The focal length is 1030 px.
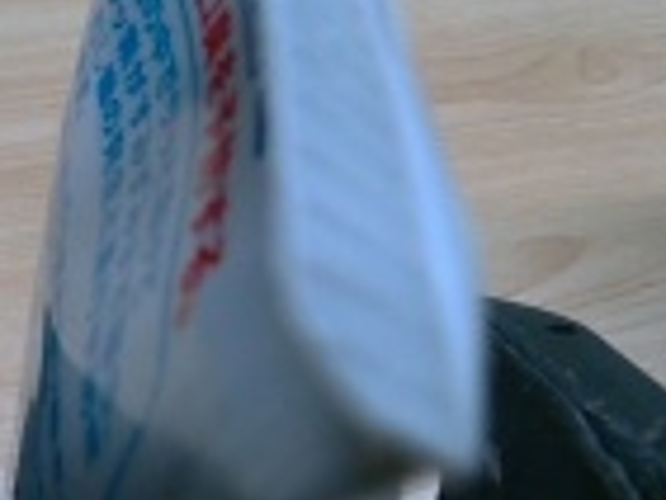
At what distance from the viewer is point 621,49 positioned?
0.308 meters

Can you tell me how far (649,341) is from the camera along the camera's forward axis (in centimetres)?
23.8

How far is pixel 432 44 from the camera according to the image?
295 mm

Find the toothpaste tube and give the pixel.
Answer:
(224, 337)

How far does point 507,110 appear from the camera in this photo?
0.282 m

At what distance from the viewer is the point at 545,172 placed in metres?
0.269

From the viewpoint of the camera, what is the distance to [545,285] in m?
0.243

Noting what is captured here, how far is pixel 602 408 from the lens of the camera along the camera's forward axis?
0.086m

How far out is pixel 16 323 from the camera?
0.205 metres

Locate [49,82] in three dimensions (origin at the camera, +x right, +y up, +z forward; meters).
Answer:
(-0.072, 0.043, 0.256)

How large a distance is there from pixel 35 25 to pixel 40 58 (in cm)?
1.4

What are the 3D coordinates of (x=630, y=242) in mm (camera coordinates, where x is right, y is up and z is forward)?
(67, 1, 257)
